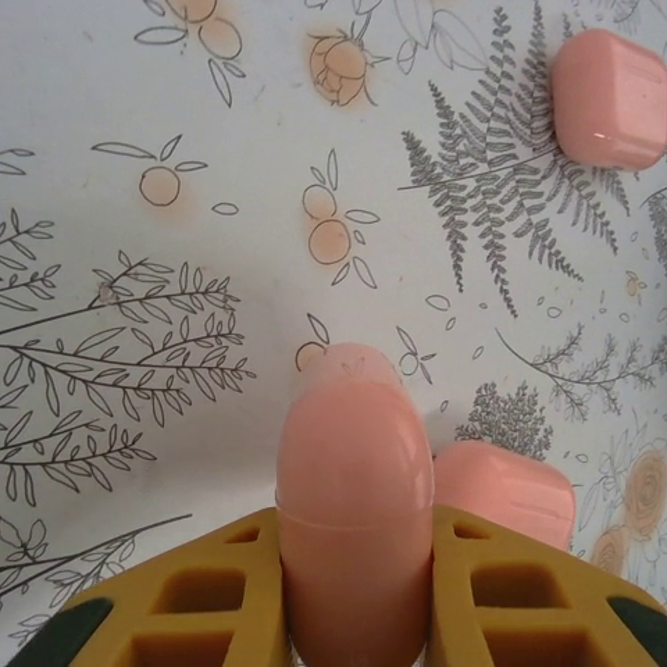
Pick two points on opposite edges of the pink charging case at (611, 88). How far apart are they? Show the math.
Real span ~ 4.4 cm
Edge pixels: (611, 32), (611, 167)
Span in pixels = 167 - 32 = 135 px
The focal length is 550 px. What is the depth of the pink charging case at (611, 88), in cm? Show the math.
Distance = focal length * real span / span in pixels = 550 * 4.4 / 135 = 17.9 cm
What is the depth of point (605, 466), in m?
0.220
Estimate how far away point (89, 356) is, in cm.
10.4
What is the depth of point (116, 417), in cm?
10.8
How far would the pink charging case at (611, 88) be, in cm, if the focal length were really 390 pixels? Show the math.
Distance = focal length * real span / span in pixels = 390 * 4.4 / 135 = 12.7 cm
